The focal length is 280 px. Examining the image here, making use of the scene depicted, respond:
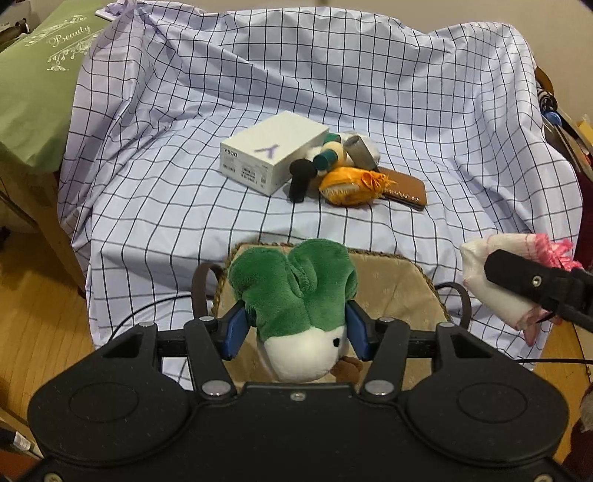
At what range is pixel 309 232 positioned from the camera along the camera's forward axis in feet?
1.101

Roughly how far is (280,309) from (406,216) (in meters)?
0.319

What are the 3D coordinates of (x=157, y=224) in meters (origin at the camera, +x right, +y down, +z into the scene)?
(-0.184, -0.022, 0.326)

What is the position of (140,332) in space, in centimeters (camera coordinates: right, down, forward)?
(-5.7, 3.2, 8.3)

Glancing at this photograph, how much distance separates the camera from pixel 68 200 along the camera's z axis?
344 mm

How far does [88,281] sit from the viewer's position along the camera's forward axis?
1.041 feet

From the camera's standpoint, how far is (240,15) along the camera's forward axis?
0.437 meters

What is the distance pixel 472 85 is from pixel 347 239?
54.0 cm

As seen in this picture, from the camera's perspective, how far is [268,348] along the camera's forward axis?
4.46 inches

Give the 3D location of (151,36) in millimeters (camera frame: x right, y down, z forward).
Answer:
(-323, -451, 415)

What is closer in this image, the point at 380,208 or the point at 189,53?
the point at 380,208

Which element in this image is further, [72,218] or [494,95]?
[494,95]

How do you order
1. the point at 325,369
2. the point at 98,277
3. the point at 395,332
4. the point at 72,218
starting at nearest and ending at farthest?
1. the point at 395,332
2. the point at 325,369
3. the point at 98,277
4. the point at 72,218

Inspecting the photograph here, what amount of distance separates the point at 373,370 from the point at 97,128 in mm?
478

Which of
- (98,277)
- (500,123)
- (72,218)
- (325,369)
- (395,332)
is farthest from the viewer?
(500,123)

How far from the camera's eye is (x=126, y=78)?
0.358 m

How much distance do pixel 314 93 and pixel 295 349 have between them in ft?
1.857

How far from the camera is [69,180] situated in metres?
0.325

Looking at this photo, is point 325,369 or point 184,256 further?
point 184,256

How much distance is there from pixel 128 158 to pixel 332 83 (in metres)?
0.444

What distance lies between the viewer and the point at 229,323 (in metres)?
0.108

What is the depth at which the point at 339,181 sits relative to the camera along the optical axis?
0.334m

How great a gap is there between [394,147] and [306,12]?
1.182 feet
